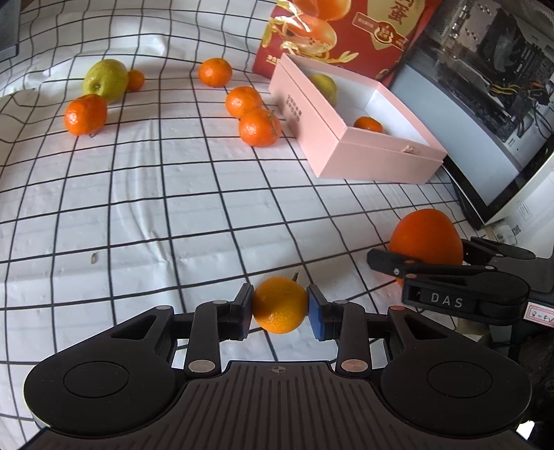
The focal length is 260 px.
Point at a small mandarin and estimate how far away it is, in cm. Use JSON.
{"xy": [279, 304], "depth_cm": 12.7}
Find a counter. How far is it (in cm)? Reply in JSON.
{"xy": [173, 193], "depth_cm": 19.8}
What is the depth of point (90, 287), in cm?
13.4
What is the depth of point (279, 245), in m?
0.20
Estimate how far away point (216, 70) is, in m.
0.29
